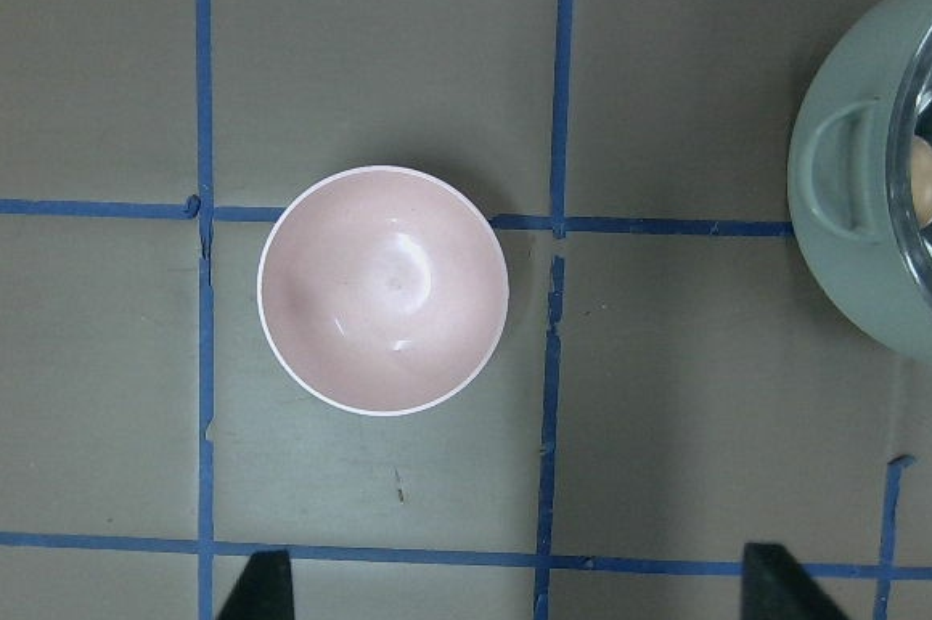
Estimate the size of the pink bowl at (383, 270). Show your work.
Physical span ≈ 14.9 cm
Edge pixels: (382, 166), (382, 415)
Span in pixels = 415 - 166 = 249 px
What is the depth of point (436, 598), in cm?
53.2
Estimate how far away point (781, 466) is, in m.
0.516
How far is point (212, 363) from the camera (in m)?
0.519
